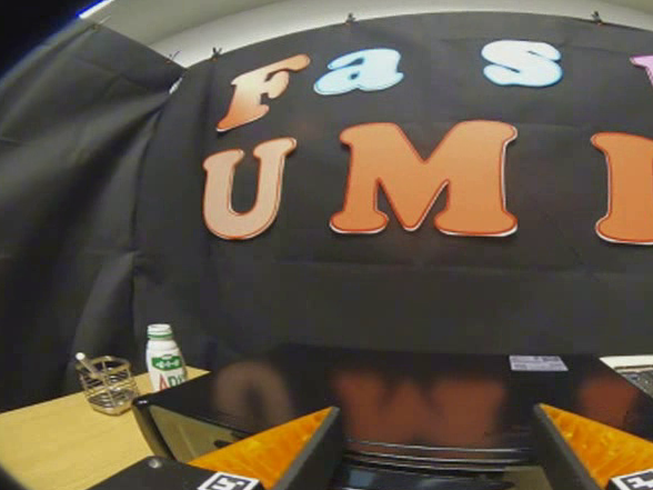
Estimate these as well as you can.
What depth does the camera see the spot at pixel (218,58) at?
I'd estimate 1034 millimetres.
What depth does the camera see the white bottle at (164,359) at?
I'd estimate 508 millimetres.
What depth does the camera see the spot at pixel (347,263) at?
I'd estimate 745 millimetres.
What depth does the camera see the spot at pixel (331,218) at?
I'd estimate 768 millimetres.
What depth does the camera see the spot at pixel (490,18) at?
I'd estimate 658 millimetres.
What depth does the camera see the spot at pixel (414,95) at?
I'd estimate 713 millimetres.
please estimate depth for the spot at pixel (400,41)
It's 748 millimetres away.
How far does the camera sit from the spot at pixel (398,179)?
That's 704 millimetres.
